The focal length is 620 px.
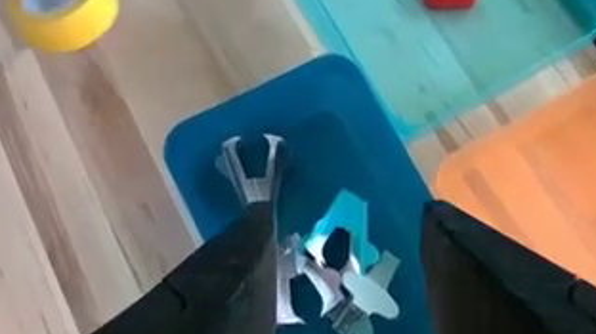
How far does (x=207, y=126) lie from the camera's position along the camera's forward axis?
374mm

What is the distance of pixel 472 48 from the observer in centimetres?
44.6

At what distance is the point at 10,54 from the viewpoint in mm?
446

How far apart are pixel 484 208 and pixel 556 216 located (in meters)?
0.048

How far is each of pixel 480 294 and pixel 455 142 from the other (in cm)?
36.2

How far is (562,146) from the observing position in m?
0.426

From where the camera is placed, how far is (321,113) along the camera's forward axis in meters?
0.429

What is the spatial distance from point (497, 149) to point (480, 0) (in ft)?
0.392

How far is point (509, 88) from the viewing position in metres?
0.439

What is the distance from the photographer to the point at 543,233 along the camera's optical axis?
1.353ft

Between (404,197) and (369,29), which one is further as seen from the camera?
(369,29)

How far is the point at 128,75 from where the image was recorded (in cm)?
44.1

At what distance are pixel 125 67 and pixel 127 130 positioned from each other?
48 millimetres

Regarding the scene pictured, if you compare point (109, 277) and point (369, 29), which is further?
point (369, 29)

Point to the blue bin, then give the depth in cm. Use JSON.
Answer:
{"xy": [220, 147], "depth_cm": 40.0}

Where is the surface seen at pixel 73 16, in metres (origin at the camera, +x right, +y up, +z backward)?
(-0.137, 0.092, -0.369)

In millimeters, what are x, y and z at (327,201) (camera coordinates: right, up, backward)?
(20, -22, -415)

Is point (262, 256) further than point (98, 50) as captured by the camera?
No
